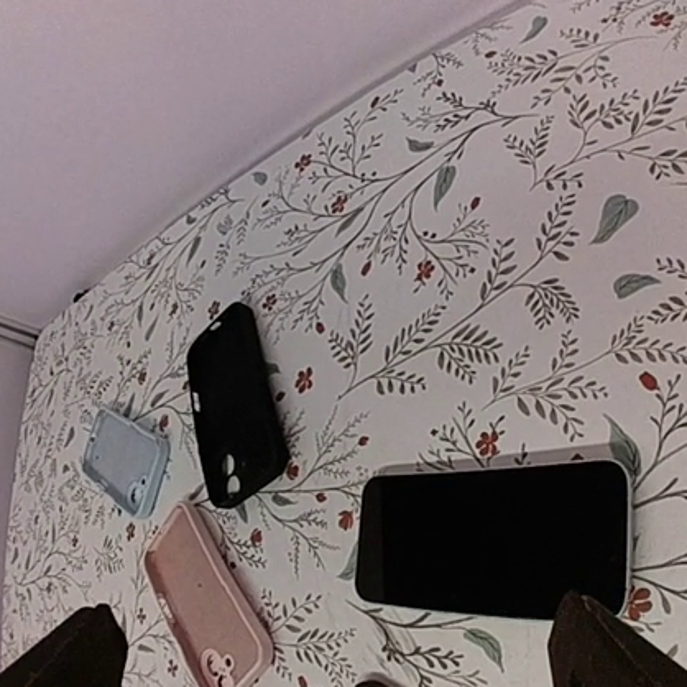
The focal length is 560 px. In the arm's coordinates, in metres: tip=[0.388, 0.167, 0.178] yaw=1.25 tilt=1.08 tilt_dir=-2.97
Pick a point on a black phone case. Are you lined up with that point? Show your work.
Black phone case: pixel (234, 410)
Going straight down, the gripper lands at: (595, 596)
Offset right in the image ≈ -0.234 m
Offset up in the image ≈ 0.147 m
Image right, in the arm's axes = (cos(yaw), sin(yaw)) = (cos(1.25), sin(1.25)) = (0.315, 0.949)
Image up, in the arm's axes = (-sin(yaw), cos(yaw)) = (-0.949, 0.315)
Move = offset right × image right + offset up × image up = -0.234 × (0.315, 0.949) + 0.147 × (-0.949, 0.315) = (-0.213, -0.176) m
New position = tip + move = (0.388, 0.167) + (-0.213, -0.176) = (0.175, -0.009) m
Distance to move = √((-0.213)² + (-0.176)²) = 0.276 m
Lined up (within 0.02 m)? 0.276 ≥ 0.02, so no
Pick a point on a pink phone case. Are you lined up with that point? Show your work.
Pink phone case: pixel (222, 640)
Going straight down, the gripper lands at: (595, 596)
Offset right in the image ≈ -0.252 m
Offset up in the image ≈ -0.018 m
Image right, in the arm's axes = (cos(yaw), sin(yaw)) = (cos(1.25), sin(1.25)) = (0.315, 0.949)
Image up, in the arm's axes = (-sin(yaw), cos(yaw)) = (-0.949, 0.315)
Move = offset right × image right + offset up × image up = -0.252 × (0.315, 0.949) + (-0.018) × (-0.949, 0.315) = (-0.062, -0.245) m
New position = tip + move = (0.388, 0.167) + (-0.062, -0.245) = (0.326, -0.078) m
Distance to move = √((-0.062)² + (-0.245)²) = 0.253 m
Lined up (within 0.02 m)? 0.253 ≥ 0.02, so no
